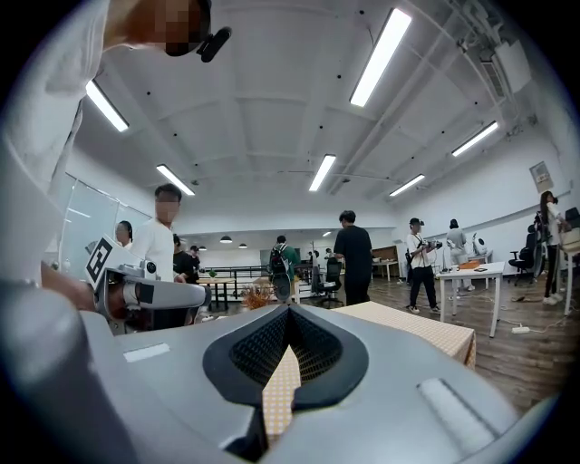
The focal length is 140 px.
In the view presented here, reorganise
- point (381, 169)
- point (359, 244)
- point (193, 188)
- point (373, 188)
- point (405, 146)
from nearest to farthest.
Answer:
point (359, 244)
point (405, 146)
point (381, 169)
point (193, 188)
point (373, 188)

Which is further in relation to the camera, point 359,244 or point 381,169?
point 381,169

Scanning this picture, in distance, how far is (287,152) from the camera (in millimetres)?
2982

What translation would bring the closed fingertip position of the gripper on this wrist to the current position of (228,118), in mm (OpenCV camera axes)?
(-1137, -2239, 1874)

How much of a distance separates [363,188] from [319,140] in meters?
2.49

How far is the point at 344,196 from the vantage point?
14.914ft

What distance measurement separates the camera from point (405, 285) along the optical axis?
11.221ft

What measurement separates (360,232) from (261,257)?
4.36 meters

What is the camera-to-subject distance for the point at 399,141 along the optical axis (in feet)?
7.14

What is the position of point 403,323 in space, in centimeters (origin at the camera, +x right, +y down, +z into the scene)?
(61.1, 47.5, 52.8)

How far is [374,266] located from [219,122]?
7.42m

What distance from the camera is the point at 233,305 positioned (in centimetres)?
311.8

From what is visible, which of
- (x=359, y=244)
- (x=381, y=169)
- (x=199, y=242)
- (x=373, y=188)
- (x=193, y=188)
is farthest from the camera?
(x=199, y=242)

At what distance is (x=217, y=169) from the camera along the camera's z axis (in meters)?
3.27

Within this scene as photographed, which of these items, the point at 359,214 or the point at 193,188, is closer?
the point at 193,188

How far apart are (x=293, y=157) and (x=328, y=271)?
2.96 meters

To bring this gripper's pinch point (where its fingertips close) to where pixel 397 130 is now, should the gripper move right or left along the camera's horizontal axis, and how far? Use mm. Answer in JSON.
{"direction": "right", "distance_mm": 2182}

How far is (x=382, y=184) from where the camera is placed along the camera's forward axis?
3.79m

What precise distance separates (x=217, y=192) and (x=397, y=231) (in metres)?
6.54

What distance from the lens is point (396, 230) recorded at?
14.713 ft

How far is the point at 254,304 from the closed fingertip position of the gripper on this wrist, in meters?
0.77

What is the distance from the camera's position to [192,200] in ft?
12.66

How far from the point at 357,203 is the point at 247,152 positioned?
3.89 m

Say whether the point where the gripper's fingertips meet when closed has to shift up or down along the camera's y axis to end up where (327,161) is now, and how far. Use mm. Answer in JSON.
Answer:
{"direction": "up", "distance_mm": 1333}

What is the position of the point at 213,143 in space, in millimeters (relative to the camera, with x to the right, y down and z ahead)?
(-1697, -2025, 2479)

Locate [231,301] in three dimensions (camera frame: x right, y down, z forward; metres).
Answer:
(-1.648, 1.889, 3.480)

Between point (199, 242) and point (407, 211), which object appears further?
point (199, 242)
